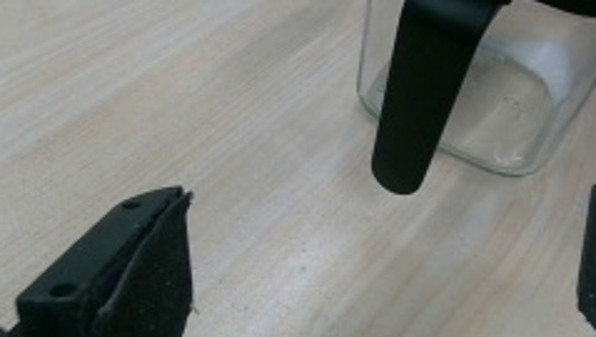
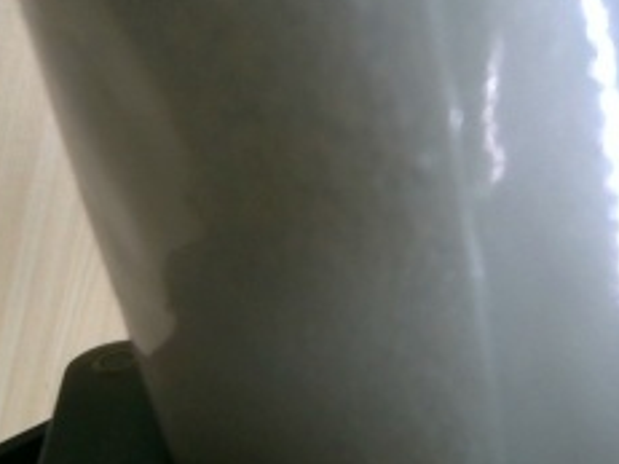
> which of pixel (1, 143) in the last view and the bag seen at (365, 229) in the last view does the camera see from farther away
pixel (1, 143) in the last view
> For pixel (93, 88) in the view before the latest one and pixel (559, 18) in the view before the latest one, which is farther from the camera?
pixel (93, 88) in the view before the latest one
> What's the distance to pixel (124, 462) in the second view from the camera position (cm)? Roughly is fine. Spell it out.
seven centimetres
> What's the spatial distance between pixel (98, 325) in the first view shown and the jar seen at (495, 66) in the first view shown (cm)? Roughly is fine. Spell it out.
twelve centimetres
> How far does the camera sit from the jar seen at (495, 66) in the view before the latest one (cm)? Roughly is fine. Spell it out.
fifteen centimetres
